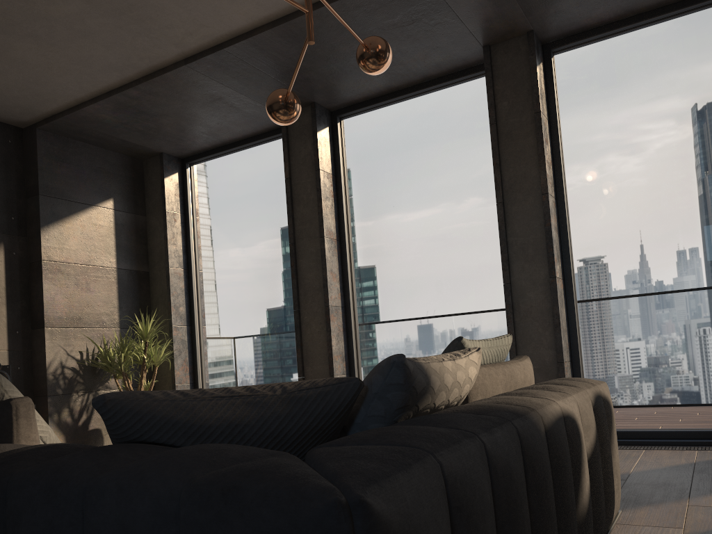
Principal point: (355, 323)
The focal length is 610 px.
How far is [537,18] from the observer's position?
14.1 ft

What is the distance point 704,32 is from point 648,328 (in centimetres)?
203

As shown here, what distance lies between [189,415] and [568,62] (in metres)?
4.46

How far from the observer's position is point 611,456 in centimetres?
210

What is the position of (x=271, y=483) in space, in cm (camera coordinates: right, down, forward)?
(-11, 21, 79)

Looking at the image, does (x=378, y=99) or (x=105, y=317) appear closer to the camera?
(x=378, y=99)

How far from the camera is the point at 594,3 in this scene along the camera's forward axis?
164 inches

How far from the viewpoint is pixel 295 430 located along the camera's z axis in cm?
123

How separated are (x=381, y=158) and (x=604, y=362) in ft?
8.28

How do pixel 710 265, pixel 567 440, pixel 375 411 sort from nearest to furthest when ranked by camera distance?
pixel 375 411 < pixel 567 440 < pixel 710 265

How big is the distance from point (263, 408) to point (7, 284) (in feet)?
16.6

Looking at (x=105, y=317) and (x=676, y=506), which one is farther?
(x=105, y=317)

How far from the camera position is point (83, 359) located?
572cm

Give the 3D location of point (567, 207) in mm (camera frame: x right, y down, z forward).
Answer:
(1576, -864, 4586)

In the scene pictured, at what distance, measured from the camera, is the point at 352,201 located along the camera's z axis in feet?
18.2

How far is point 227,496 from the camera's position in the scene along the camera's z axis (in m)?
0.80

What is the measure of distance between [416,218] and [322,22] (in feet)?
5.67

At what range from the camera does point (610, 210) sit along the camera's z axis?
4.43 meters

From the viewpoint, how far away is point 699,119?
416 centimetres

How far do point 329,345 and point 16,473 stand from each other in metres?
4.24

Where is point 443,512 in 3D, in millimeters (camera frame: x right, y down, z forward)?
(127, 273, 886)

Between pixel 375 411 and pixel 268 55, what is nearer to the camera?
pixel 375 411

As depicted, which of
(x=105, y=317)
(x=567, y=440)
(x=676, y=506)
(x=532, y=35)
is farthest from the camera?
(x=105, y=317)
